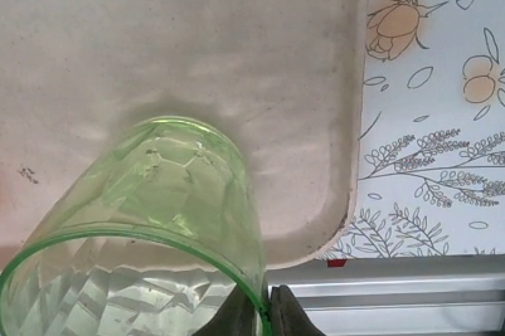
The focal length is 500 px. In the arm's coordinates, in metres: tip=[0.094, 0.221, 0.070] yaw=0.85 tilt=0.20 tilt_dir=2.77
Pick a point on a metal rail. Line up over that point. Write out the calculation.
Metal rail: pixel (431, 296)
Spot straight below the gripper: (275, 185)
Error right in the image ≈ 0.075 m
Error up in the image ≈ -0.064 m
Image right, in the arm's axes = (cos(yaw), sin(yaw)) = (cos(0.85), sin(0.85)) = (0.660, 0.751)
Image up, in the arm's axes = (-sin(yaw), cos(yaw)) = (-0.751, 0.660)
Move = error right × image right + error up × image up = 0.075 × (0.660, 0.751) + (-0.064) × (-0.751, 0.660) = (0.098, 0.014) m
Goal = tip + move = (0.094, 0.221) + (0.098, 0.014) = (0.192, 0.235) m
Length of the move = √(0.098² + 0.014²) = 0.099 m
Lined up to begin with (within 0.02 m)? 0.099 ≥ 0.02, so no
